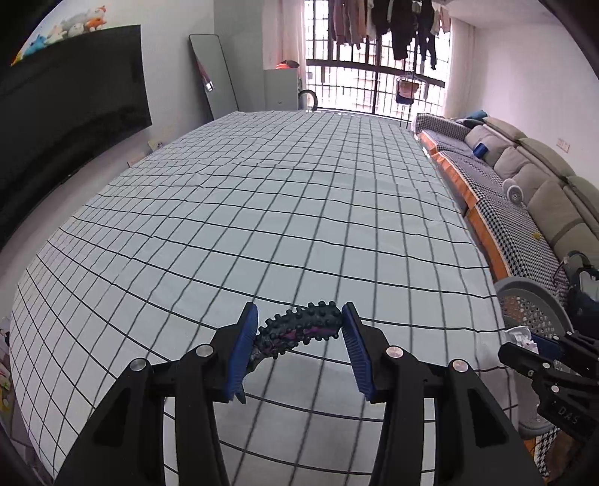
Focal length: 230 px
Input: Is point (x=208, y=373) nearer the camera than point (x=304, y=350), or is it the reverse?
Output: point (x=208, y=373)
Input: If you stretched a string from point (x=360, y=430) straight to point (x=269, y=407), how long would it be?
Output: 0.072 m
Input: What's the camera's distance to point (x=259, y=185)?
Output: 0.380 m
